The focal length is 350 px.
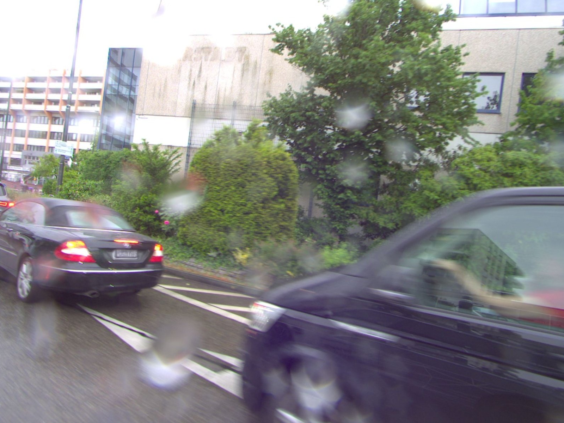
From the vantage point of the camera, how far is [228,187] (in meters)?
8.41

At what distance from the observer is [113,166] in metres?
18.6

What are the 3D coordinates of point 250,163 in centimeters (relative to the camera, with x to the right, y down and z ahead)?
(-76, -110, 820)

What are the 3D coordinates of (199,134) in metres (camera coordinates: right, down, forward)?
(-4.69, -4.18, 19.60)

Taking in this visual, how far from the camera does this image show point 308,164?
14.3m

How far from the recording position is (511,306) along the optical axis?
2.98 metres

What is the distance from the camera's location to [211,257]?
865 centimetres

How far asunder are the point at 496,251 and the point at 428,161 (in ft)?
46.0

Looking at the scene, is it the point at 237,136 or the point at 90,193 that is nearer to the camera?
the point at 237,136

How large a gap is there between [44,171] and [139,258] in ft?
109

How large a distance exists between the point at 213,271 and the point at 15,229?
4.07 m

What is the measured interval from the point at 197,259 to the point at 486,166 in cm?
936

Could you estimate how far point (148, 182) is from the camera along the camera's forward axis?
10719mm

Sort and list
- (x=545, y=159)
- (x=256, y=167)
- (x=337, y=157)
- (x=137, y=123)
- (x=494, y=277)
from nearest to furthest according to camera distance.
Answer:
1. (x=494, y=277)
2. (x=256, y=167)
3. (x=545, y=159)
4. (x=337, y=157)
5. (x=137, y=123)

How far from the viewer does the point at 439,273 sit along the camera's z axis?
185 cm

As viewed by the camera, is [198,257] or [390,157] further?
[390,157]

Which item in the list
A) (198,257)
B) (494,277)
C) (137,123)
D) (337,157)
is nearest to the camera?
(494,277)

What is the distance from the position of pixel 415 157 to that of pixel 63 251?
41.2ft

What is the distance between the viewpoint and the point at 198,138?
19635 mm

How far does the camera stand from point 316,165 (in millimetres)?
13888

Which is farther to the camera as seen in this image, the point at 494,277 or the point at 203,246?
the point at 203,246

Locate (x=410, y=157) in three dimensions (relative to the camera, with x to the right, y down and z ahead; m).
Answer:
(4.93, -2.01, 13.72)

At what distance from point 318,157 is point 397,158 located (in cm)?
314
